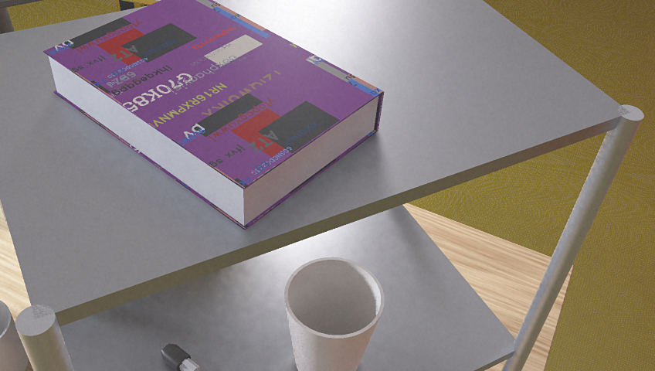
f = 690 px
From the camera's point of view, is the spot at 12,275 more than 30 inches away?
Yes.

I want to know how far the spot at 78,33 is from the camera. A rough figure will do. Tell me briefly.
It's 20 inches away.

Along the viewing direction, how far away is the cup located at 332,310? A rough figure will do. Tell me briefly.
26 inches, roughly.

